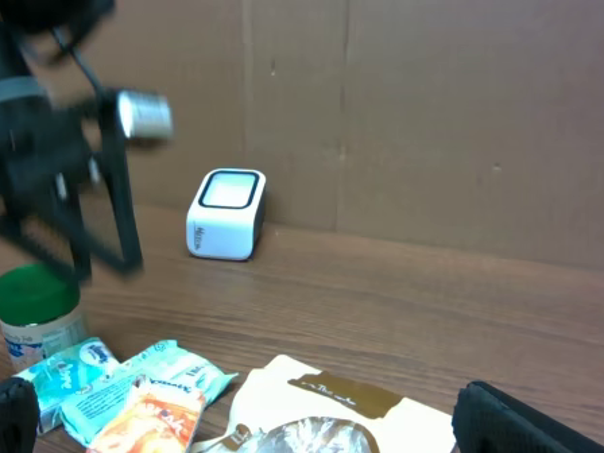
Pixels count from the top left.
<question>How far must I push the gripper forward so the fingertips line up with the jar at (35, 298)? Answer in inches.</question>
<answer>8.6</answer>
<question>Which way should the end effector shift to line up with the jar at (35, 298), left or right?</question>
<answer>left</answer>
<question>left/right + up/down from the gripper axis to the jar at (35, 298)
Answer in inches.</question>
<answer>6.7 to the left and 4.4 down</answer>
